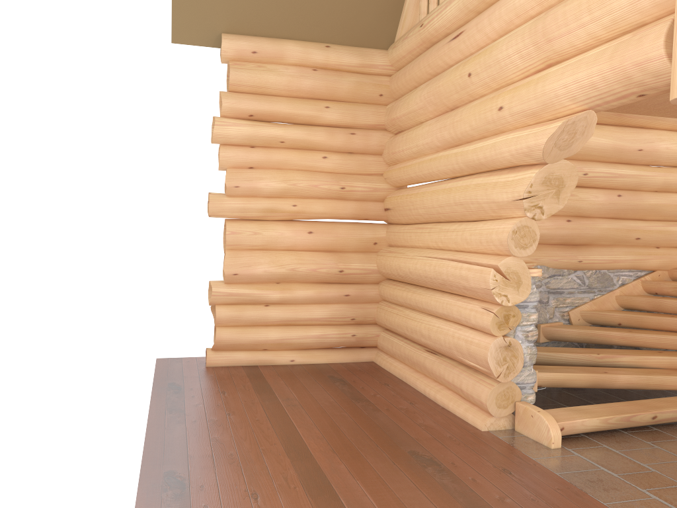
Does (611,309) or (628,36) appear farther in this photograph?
(611,309)

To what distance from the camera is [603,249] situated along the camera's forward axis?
283 inches

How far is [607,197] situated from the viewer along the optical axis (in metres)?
7.10

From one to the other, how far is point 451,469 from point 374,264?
13.2ft

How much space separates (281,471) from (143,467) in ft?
3.41

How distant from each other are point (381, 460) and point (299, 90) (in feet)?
16.7

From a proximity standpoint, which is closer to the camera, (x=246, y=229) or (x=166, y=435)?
(x=166, y=435)

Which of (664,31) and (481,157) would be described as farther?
(481,157)

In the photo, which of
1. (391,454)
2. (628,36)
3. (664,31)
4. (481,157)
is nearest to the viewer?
(664,31)

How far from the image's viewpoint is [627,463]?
4719 mm

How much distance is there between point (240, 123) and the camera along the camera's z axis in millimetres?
7650

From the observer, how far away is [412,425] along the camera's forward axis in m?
5.54

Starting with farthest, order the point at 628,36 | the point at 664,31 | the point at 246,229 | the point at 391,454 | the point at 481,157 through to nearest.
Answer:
the point at 246,229
the point at 481,157
the point at 391,454
the point at 628,36
the point at 664,31

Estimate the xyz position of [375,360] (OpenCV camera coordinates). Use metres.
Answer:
(0.53, 1.50, 8.26)

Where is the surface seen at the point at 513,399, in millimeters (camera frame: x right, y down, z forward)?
(1632, 1361, 5473)

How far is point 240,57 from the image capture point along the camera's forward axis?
7.67 meters

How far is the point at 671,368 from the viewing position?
6.32m

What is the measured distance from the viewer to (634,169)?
283 inches

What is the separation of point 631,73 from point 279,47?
5025 mm

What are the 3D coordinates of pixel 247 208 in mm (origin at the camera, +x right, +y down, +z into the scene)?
(-1211, -612, 7813)

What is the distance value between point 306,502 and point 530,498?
154cm

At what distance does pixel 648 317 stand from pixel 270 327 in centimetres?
469

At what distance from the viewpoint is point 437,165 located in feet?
21.8
